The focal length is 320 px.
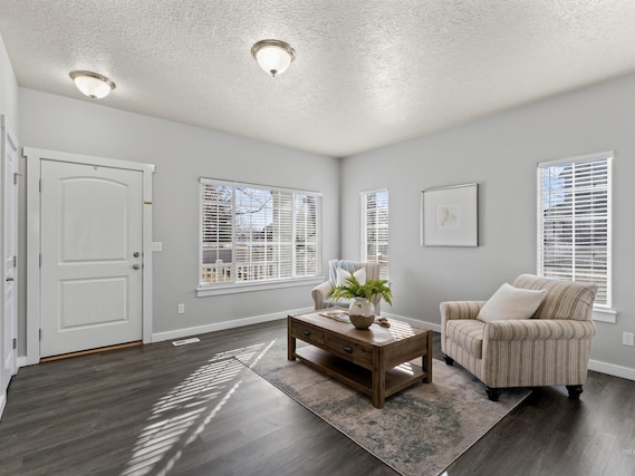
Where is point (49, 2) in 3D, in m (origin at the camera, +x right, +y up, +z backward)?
(-1.71, 1.51, -2.07)

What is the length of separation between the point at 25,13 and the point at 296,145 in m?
3.30

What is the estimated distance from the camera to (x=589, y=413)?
7.56ft

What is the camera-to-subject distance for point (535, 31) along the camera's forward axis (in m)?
2.28

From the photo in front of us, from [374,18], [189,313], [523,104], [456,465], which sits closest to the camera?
[456,465]

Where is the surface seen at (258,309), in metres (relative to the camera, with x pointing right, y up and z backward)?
(-0.88, -1.06, -4.79)

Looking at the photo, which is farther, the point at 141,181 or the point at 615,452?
the point at 141,181

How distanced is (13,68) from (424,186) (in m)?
4.53

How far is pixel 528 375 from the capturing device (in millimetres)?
2494

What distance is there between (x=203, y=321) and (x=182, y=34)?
10.7 feet

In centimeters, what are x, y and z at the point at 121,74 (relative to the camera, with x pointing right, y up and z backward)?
(-177, 148, -292)

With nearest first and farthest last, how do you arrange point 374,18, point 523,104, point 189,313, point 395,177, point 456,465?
point 456,465 < point 374,18 < point 523,104 < point 189,313 < point 395,177

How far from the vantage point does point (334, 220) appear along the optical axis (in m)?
5.76

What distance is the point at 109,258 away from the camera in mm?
3609

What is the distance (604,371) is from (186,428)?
362 centimetres

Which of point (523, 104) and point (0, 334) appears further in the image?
point (523, 104)

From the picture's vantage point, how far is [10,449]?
75.3 inches

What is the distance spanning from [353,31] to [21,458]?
132 inches

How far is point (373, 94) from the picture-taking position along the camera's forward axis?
10.7 ft

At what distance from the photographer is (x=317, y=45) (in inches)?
96.0

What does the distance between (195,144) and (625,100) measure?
454cm

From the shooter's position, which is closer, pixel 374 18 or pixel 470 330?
pixel 374 18

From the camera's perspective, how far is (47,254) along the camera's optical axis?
328 centimetres
